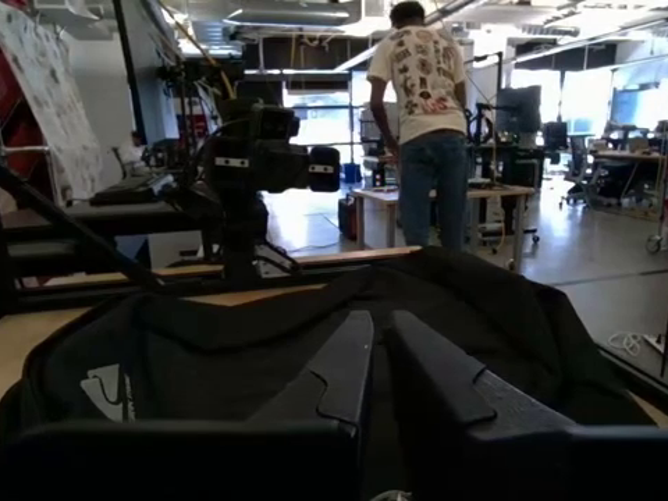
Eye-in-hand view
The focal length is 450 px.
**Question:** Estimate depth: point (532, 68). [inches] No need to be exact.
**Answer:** approx. 243 inches

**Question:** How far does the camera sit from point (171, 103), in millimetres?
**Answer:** approx. 1318 millimetres

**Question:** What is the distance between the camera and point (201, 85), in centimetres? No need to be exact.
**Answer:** approx. 133 centimetres

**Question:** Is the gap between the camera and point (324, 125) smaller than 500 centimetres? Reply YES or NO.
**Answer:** NO

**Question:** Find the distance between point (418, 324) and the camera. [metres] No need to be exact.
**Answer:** approx. 0.10 metres

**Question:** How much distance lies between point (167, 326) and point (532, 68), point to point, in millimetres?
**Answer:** approx. 6955 millimetres

